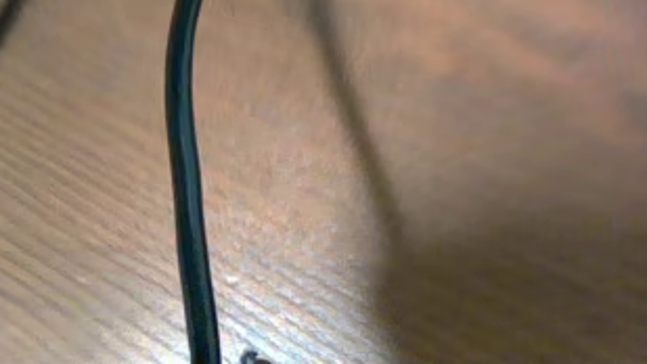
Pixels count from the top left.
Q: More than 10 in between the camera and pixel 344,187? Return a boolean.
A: false
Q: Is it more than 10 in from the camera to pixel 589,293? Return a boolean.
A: false
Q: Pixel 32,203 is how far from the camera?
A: approx. 6.8 in
